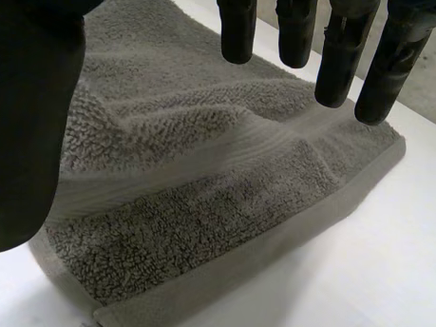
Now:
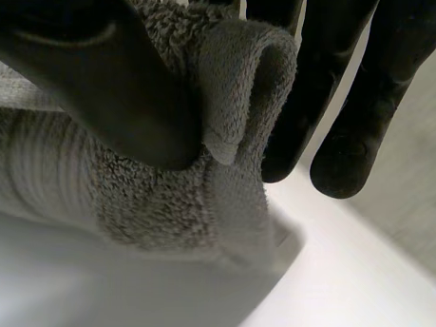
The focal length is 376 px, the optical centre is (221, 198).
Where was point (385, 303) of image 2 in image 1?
out of view
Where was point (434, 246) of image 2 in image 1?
out of view
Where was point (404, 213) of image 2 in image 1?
out of view
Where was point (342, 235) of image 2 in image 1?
out of view
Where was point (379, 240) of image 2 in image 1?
out of view
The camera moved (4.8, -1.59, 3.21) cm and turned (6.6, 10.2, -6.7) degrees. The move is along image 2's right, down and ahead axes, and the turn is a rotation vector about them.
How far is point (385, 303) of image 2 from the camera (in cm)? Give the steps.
Match in image 1: out of view, so can't triangulate
Estimated depth ≈ 41.9 cm
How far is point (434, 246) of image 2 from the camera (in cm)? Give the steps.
Match in image 1: out of view, so can't triangulate
Estimated depth ≈ 60.4 cm
